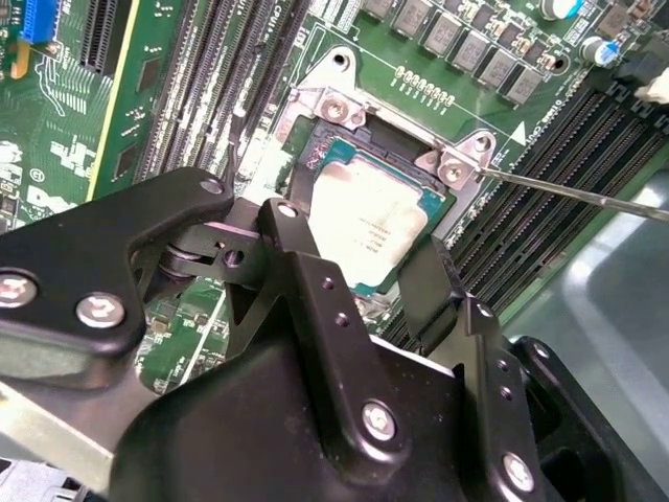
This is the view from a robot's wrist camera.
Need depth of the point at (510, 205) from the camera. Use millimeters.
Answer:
around 155 millimeters
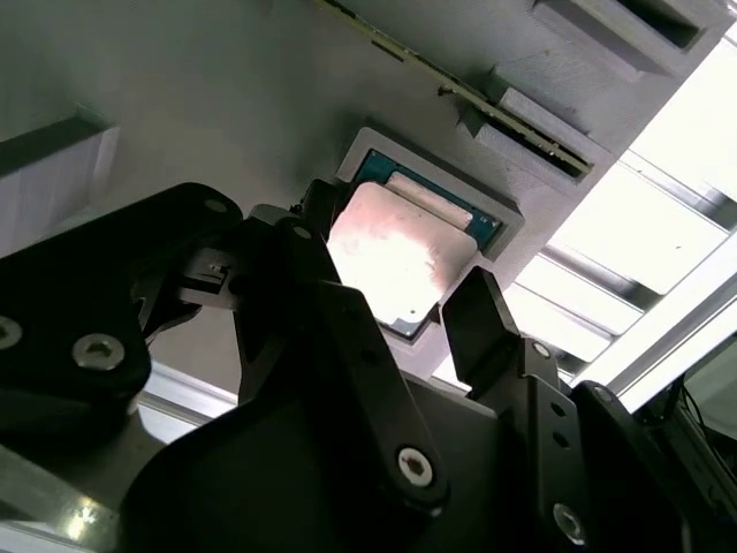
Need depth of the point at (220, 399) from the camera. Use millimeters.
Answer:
around 217 millimeters
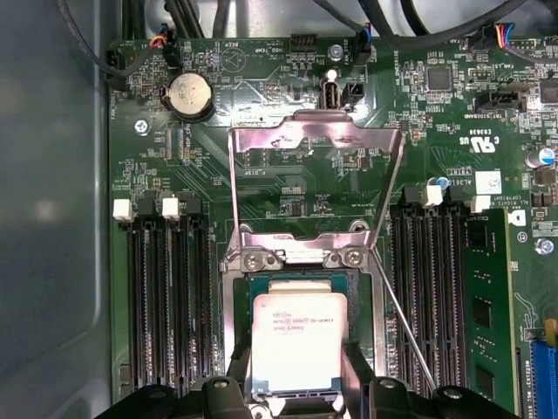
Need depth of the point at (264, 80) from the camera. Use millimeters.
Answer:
around 169 millimeters
